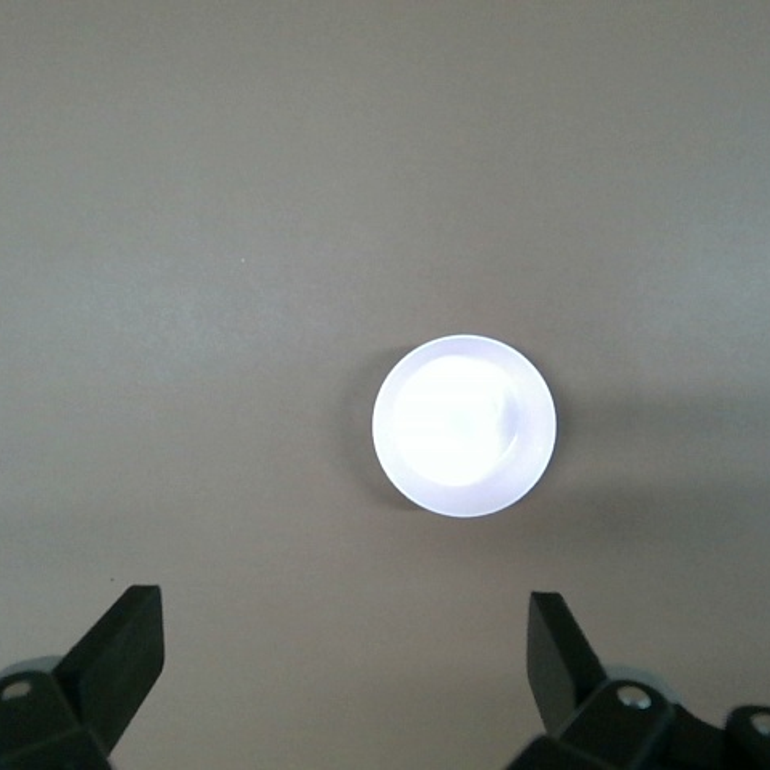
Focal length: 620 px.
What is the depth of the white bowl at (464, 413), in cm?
41.6
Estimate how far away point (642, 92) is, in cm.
43.2
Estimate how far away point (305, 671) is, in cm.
46.1
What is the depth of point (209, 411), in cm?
45.4
